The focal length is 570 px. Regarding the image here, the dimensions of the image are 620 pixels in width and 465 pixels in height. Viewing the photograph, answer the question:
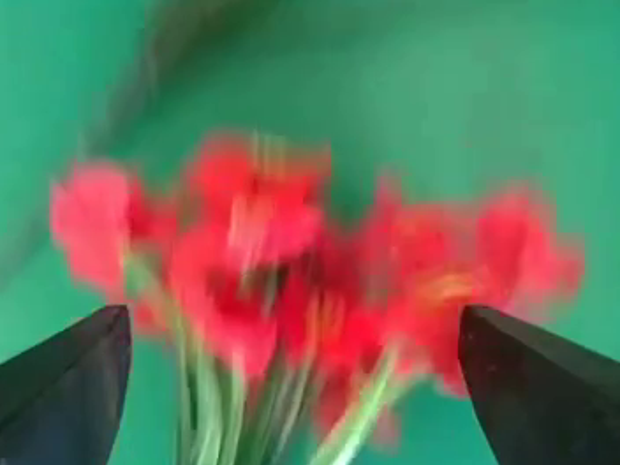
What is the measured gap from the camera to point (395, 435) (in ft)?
0.600

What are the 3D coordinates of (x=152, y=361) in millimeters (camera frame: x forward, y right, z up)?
(186, -53, -44)

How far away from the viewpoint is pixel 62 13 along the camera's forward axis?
0.631ft

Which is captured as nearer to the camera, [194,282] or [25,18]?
[194,282]

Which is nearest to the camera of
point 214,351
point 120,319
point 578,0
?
point 120,319

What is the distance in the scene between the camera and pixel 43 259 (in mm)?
190

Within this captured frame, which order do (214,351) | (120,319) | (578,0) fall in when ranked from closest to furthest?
(120,319)
(214,351)
(578,0)

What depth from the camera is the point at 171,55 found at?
0.188m

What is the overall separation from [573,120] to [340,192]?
7.2cm

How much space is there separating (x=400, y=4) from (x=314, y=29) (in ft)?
0.091

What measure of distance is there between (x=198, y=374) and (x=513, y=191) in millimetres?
109

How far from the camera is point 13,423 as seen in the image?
58 mm

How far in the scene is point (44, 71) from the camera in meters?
0.192

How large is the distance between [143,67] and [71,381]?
142 millimetres

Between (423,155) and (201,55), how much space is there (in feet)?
0.262

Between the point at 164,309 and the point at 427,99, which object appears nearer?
the point at 164,309

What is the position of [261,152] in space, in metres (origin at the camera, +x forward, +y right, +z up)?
(0.186, -0.016, 0.026)

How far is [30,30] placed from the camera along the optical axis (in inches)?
7.61

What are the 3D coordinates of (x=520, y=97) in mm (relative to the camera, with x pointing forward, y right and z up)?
(181, 63, 41)

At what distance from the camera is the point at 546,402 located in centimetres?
8.6

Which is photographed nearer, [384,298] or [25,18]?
[384,298]

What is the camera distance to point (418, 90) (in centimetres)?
18.3
